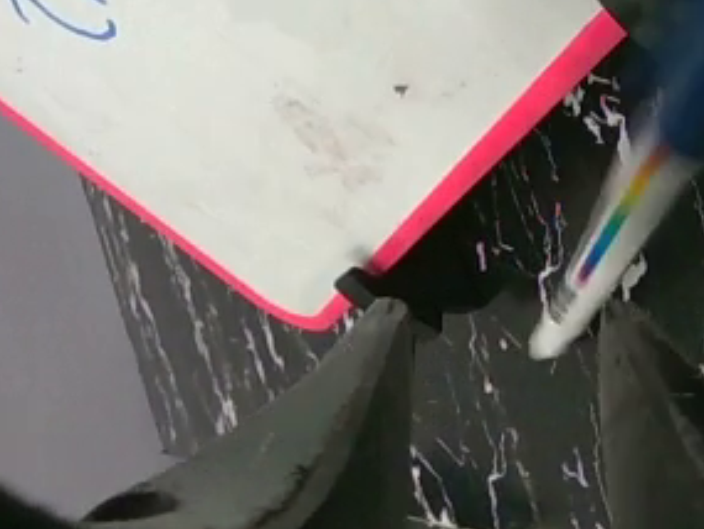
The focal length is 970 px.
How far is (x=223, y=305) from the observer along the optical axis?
0.542 m

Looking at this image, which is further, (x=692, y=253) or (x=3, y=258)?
(x=3, y=258)

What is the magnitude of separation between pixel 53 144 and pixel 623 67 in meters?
0.213

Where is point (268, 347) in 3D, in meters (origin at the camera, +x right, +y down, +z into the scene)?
(-0.039, 0.039, 0.486)

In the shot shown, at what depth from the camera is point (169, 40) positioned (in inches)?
9.54

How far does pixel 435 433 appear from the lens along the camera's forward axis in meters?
0.335

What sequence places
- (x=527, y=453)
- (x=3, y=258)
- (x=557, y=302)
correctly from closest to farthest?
(x=557, y=302) < (x=527, y=453) < (x=3, y=258)

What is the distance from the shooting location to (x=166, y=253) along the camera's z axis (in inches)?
24.50

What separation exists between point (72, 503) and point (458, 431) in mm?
604

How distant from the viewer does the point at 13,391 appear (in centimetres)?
83.4

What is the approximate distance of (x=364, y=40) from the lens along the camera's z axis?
0.197 meters

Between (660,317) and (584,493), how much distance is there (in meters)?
0.072

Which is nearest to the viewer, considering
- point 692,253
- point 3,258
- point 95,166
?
point 692,253

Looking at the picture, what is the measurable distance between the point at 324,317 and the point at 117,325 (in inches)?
22.30

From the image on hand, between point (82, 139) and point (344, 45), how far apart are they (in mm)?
146

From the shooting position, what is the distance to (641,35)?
0.452ft

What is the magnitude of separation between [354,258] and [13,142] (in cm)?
63.4

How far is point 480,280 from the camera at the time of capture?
10.91 inches

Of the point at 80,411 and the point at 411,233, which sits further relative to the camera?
the point at 80,411

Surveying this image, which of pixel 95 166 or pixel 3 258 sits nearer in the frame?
pixel 95 166

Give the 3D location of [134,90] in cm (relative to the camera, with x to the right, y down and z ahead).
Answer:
(-5.8, -4.8, 27.4)

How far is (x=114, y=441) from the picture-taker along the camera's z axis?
0.856m

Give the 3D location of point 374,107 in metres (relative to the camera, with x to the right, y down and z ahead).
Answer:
(0.005, -0.035, 0.214)
